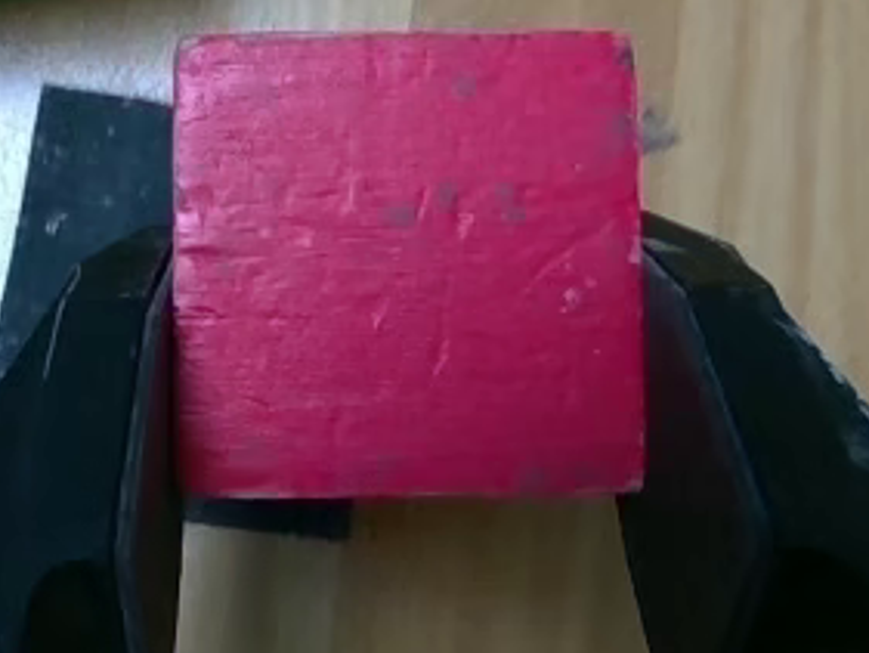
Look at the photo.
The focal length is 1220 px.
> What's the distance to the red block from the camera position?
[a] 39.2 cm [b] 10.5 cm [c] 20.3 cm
b
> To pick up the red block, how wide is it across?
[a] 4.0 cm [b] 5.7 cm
a
